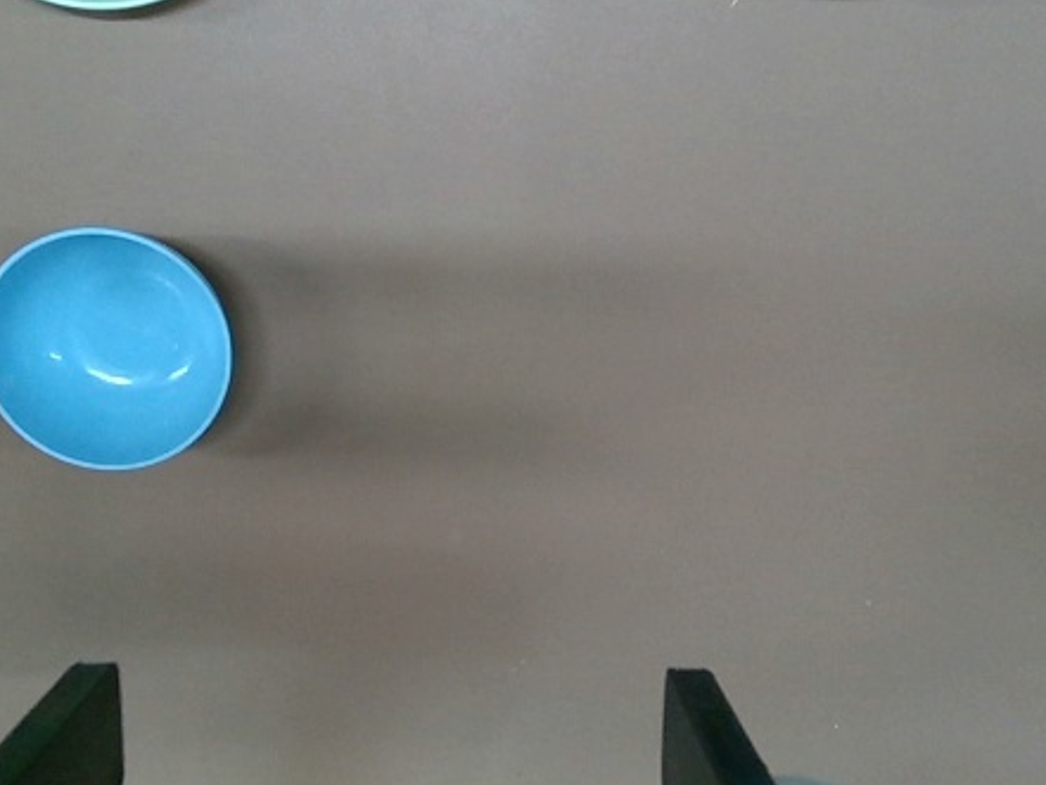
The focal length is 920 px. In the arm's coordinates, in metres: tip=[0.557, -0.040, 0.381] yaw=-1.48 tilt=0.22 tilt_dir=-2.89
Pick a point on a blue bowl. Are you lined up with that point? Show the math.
Blue bowl: pixel (103, 340)
Spot straight below the gripper: (411, 248)
Error right in the image ~ -0.184 m
Error up in the image ~ -0.049 m
Image right, in the arm's axes = (cos(yaw), sin(yaw)) = (cos(-1.48), sin(-1.48)) = (0.091, -0.996)
Image up, in the arm's axes = (-sin(yaw), cos(yaw)) = (0.996, 0.091)
Move = error right * image right + error up * image up = -0.184 * (0.091, -0.996) + (-0.049) * (0.996, 0.091) = (-0.066, 0.179) m
Goal = tip + move = (0.557, -0.040) + (-0.066, 0.179) = (0.491, 0.139) m
Length of the move = sqrt((-0.066)**2 + 0.179**2) = 0.191 m
Lined up (within 0.02 m)? 0.191 >= 0.02, so no
